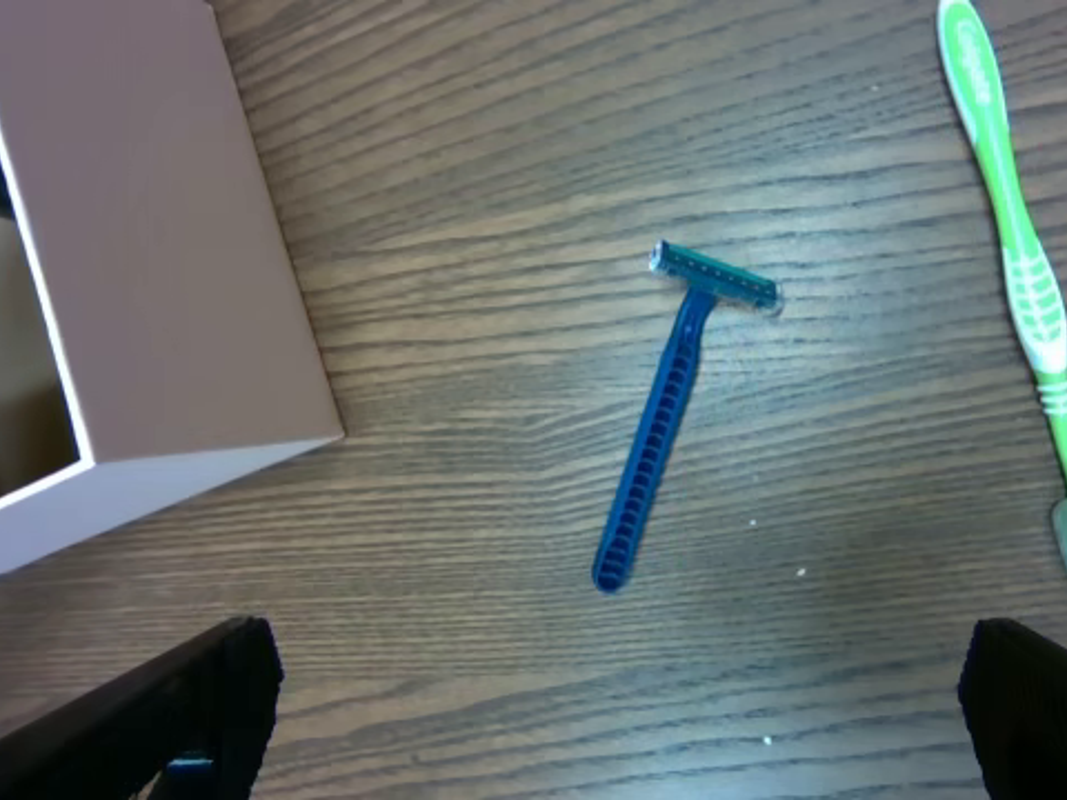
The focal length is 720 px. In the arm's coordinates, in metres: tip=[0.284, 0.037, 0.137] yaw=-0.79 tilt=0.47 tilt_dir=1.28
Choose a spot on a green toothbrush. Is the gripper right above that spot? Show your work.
Green toothbrush: pixel (1028, 276)
Where the gripper would land: (716, 496)
Error right in the image ≈ 0.089 m
Error up in the image ≈ 0.069 m
Image right, in the arm's axes = (cos(yaw), sin(yaw)) = (cos(-0.79), sin(-0.79)) = (0.704, -0.710)
Image up, in the arm's axes = (-sin(yaw), cos(yaw)) = (0.710, 0.704)
Move = error right × image right + error up × image up = 0.089 × (0.704, -0.710) + 0.069 × (0.710, 0.704) = (0.112, -0.015) m
Target = tip + move = (0.284, 0.037) + (0.112, -0.015) = (0.396, 0.022) m
Distance to move = √(0.112² + (-0.015)²) = 0.113 m
Lined up (within 0.02 m)? 0.113 ≥ 0.02, so no
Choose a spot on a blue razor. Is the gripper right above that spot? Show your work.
Blue razor: pixel (672, 423)
Where the gripper would land: (716, 496)
Error right in the image ≈ -0.014 m
Error up in the image ≈ 0.024 m
Image right, in the arm's axes = (cos(yaw), sin(yaw)) = (cos(-0.79), sin(-0.79)) = (0.704, -0.710)
Image up, in the arm's axes = (-sin(yaw), cos(yaw)) = (0.710, 0.704)
Move = error right × image right + error up × image up = -0.014 × (0.704, -0.710) + 0.024 × (0.710, 0.704) = (0.007, 0.027) m
Target = tip + move = (0.284, 0.037) + (0.007, 0.027) = (0.291, 0.064) m
Distance to move = √(0.007² + 0.027²) = 0.028 m
Lined up (within 0.02 m)? 0.028 ≥ 0.02, so no
